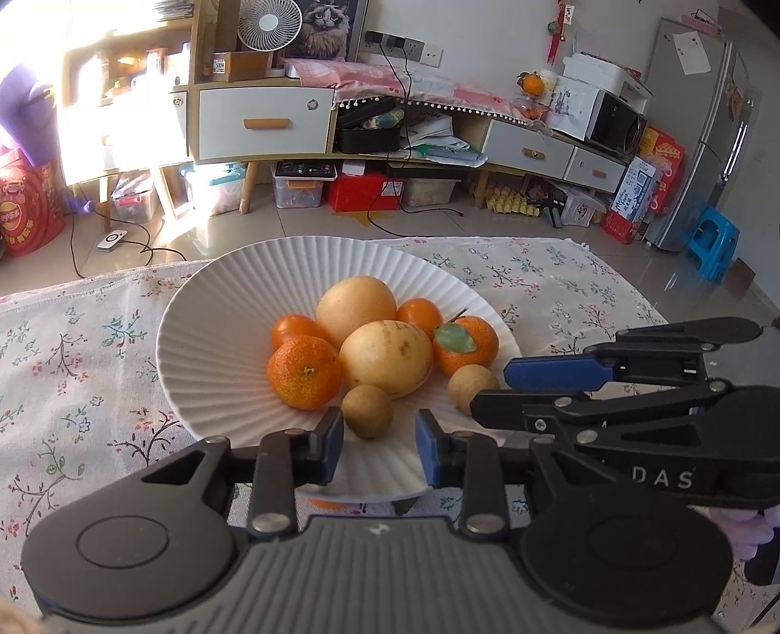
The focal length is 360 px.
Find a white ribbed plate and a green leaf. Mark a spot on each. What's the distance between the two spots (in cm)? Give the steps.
White ribbed plate: pixel (215, 328), depth ~ 19.9 cm
Green leaf: pixel (453, 337), depth ~ 19.3 cm
Difference across the image ~ 13.7 cm
Depth difference = 19.9 - 19.3 = 0.6 cm
Total distance = sqrt(difference across the image**2 + depth difference**2) = sqrt(13.7**2 + 0.6**2) = 13.7 cm
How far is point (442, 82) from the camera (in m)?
0.967
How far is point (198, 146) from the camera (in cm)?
78.6
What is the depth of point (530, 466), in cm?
8.6
